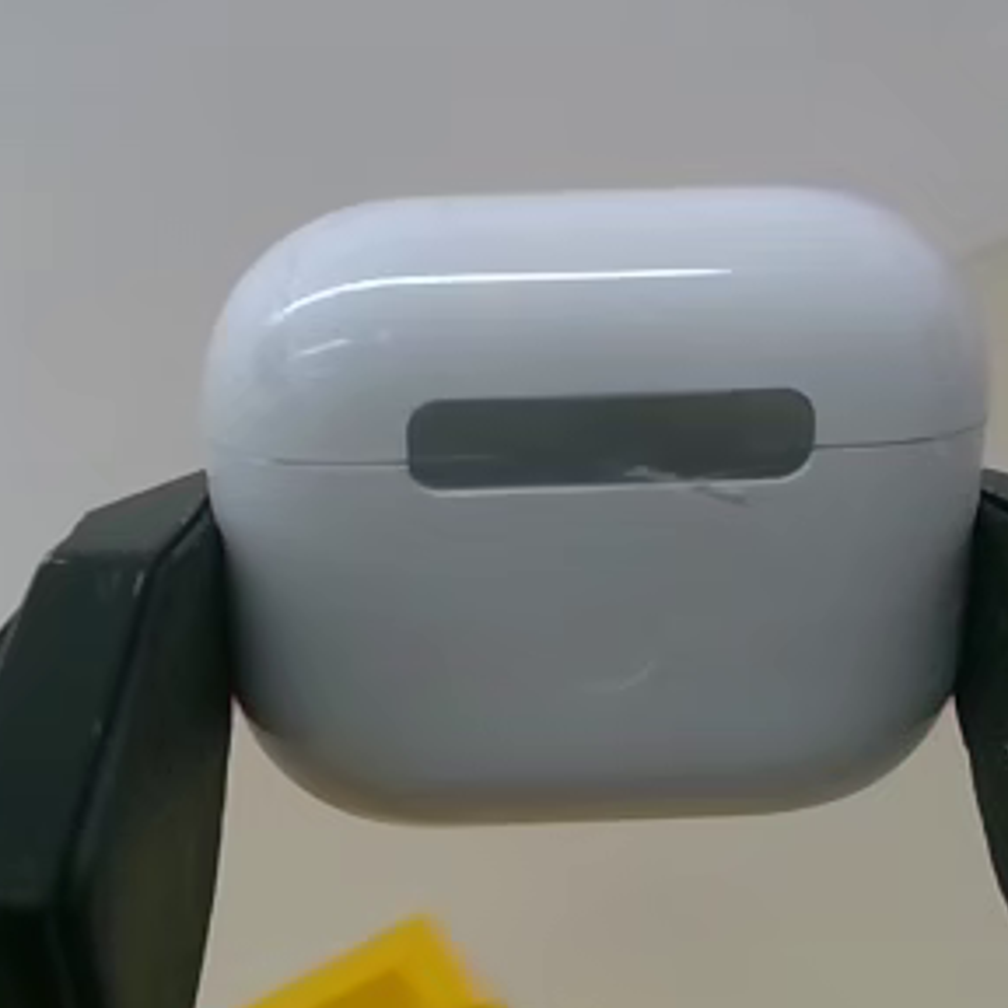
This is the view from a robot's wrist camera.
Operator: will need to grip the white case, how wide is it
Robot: 4.8 cm
